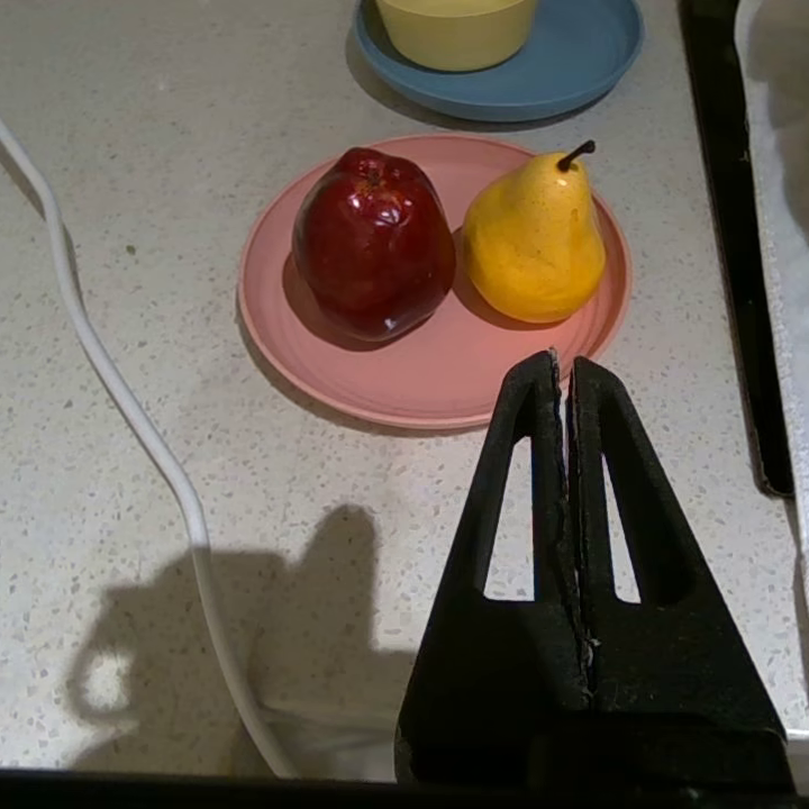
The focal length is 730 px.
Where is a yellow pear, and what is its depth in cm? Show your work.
Pixel: (536, 238)
Edges: (515, 169), (549, 323)
Apparent size = √((549 − 515)² + (323 − 169)²) = 158 px
Real size ≈ 7.0 cm
Depth = focal length × real size / apparent size = 730 × 7.0 / 158 = 32.3 cm
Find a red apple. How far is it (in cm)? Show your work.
Pixel: (372, 241)
Edges: (328, 171), (422, 321)
Apparent size = √((422 − 328)² + (321 − 171)²) = 177 px
Real size ≈ 7.4 cm
Depth = focal length × real size / apparent size = 730 × 7.4 / 177 = 30.5 cm
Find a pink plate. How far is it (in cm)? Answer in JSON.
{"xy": [435, 371], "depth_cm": 33.8}
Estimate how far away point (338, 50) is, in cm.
46.9
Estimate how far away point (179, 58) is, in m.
0.460
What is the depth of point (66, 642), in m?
0.273
